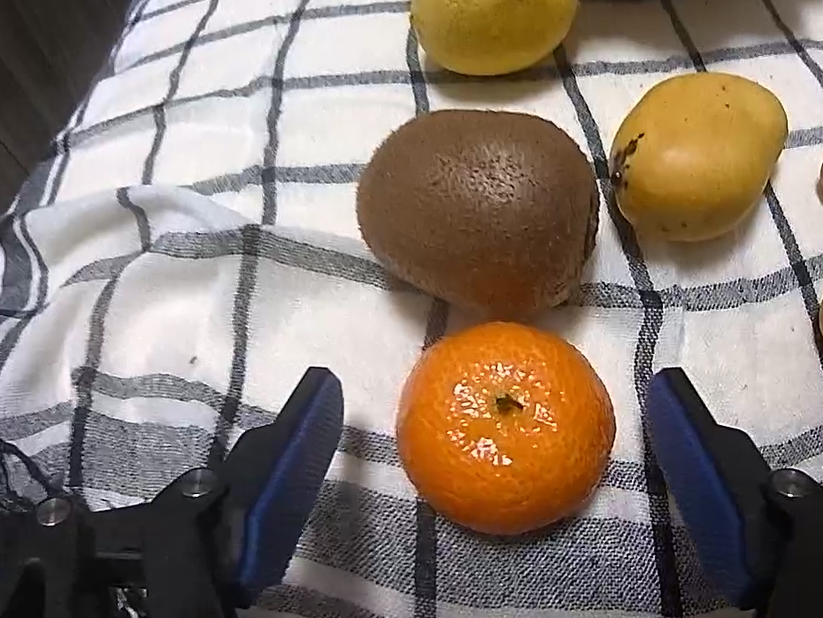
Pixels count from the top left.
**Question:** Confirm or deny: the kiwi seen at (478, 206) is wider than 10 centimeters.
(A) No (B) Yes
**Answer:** (A) No

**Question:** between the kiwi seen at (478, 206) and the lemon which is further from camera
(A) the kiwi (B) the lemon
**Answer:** (B) the lemon

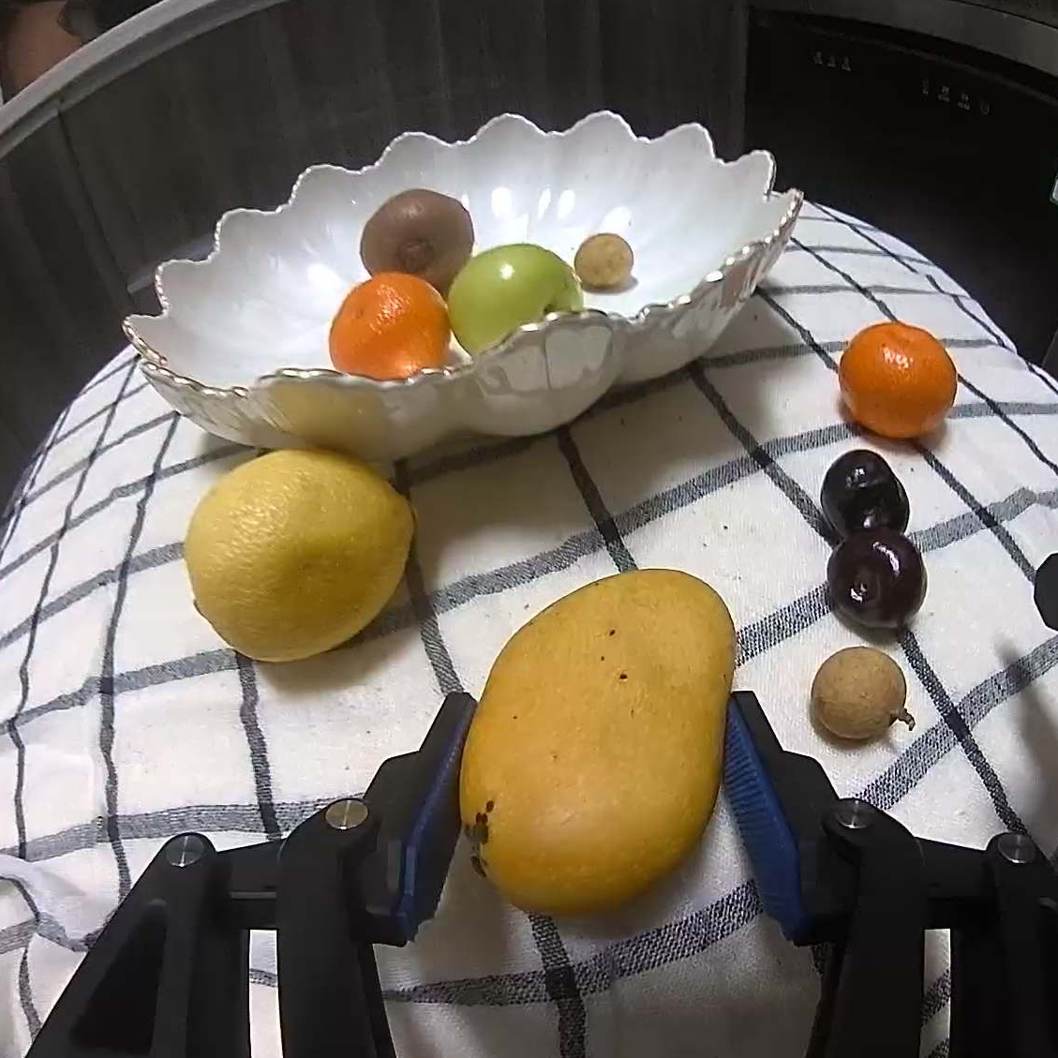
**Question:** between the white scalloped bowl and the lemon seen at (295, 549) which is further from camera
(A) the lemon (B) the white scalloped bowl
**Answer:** (B) the white scalloped bowl

